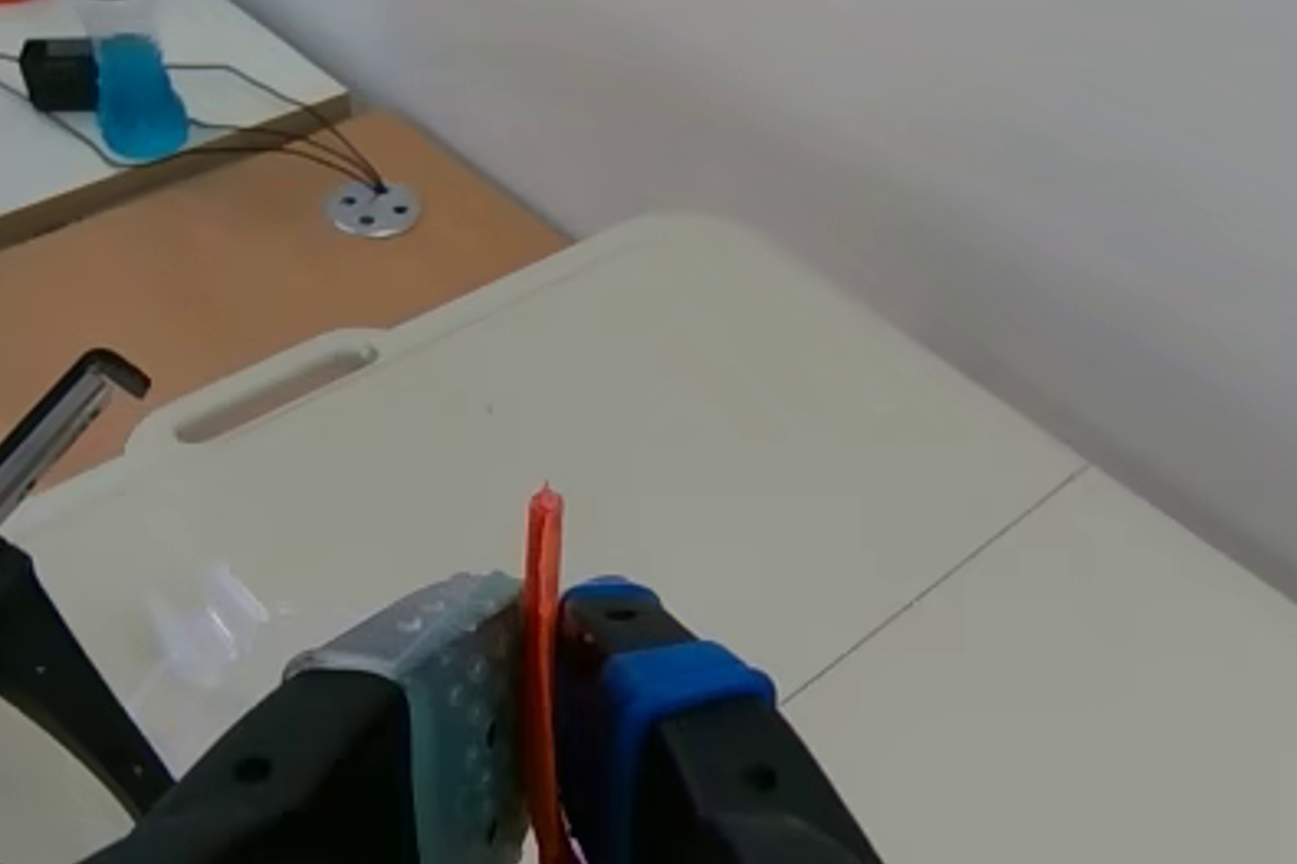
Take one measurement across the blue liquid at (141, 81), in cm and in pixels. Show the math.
True size ≈ 9.2 cm
Edge pixels: (139, 37), (146, 158)
Size in the image = √((146 - 139)² + (158 - 37)²) = 121 px
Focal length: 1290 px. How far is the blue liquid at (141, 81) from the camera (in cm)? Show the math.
Depth = focal length · true size / size in the image = 1290 · 9.2 / 121 = 98.1 cm
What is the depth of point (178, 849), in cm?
7.9
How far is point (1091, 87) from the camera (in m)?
0.662
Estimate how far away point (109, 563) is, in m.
0.520
